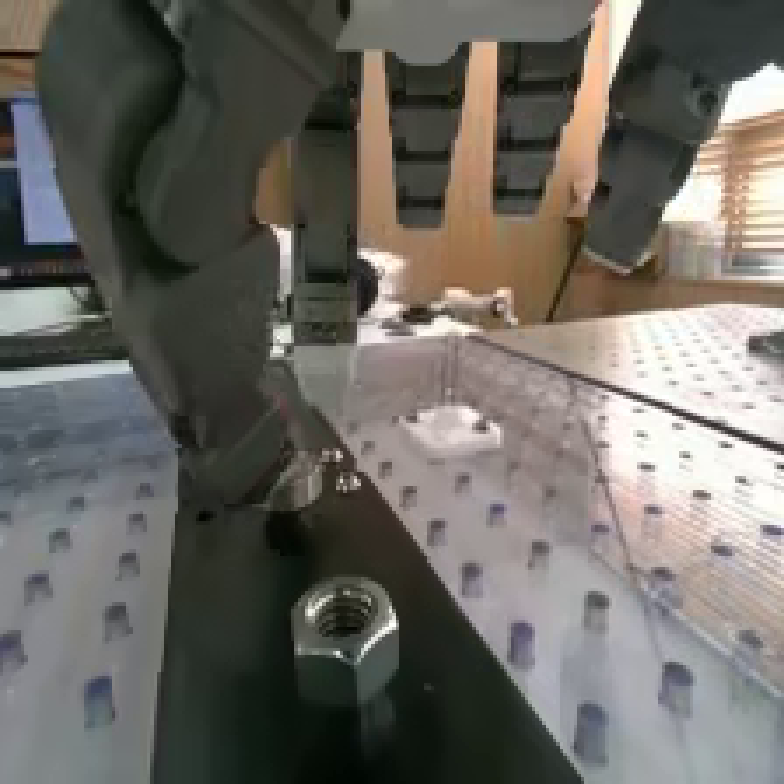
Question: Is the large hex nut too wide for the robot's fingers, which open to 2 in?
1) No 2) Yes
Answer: 1

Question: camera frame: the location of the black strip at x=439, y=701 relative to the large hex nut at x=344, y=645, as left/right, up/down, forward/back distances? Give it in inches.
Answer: right 0.7 in, down 0.5 in and forward 0.5 in

